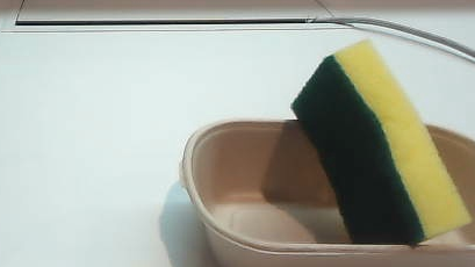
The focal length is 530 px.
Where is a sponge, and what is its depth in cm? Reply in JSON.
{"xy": [390, 180], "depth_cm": 25.8}
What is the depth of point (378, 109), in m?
0.269
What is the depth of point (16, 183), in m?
0.351
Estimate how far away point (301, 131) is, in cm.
33.7
